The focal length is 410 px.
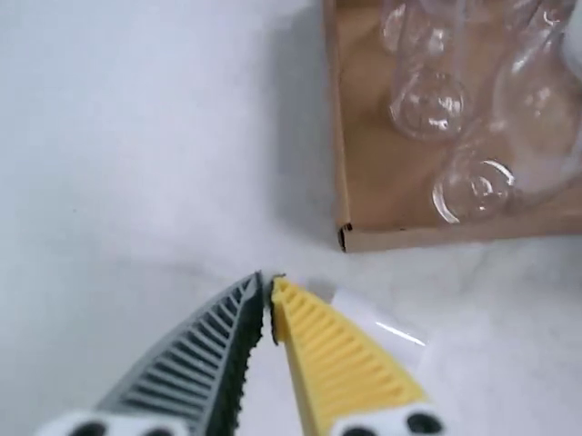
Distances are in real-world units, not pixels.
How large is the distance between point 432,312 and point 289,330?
0.097 m

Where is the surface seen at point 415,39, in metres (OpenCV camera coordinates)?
(0.065, -0.096, 0.218)

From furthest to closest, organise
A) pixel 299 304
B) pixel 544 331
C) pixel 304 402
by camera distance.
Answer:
pixel 544 331 > pixel 299 304 > pixel 304 402

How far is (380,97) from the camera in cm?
21.4

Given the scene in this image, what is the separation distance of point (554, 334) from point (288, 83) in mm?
175

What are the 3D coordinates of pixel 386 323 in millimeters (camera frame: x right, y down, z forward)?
(42, 46, 181)

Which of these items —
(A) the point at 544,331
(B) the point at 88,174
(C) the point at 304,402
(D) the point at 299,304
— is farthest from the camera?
(B) the point at 88,174

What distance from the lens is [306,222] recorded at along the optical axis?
201 millimetres

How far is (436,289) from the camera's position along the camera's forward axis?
0.601 feet

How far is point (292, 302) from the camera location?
0.117 m

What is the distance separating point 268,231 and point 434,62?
0.122 m

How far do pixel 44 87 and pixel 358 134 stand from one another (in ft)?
0.636

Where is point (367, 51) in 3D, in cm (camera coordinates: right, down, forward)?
(4.1, -9.1, 22.3)

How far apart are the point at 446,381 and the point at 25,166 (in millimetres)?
246

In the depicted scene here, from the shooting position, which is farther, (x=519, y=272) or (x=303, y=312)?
(x=519, y=272)

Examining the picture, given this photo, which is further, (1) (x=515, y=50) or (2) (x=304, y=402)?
(1) (x=515, y=50)

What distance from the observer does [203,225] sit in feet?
0.684

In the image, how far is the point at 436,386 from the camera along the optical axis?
6.78 inches

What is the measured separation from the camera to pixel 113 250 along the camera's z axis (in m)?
0.212

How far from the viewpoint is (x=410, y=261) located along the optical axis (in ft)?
0.618

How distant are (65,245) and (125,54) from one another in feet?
0.393

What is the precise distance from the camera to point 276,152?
8.44 inches

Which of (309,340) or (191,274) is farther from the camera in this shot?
(191,274)
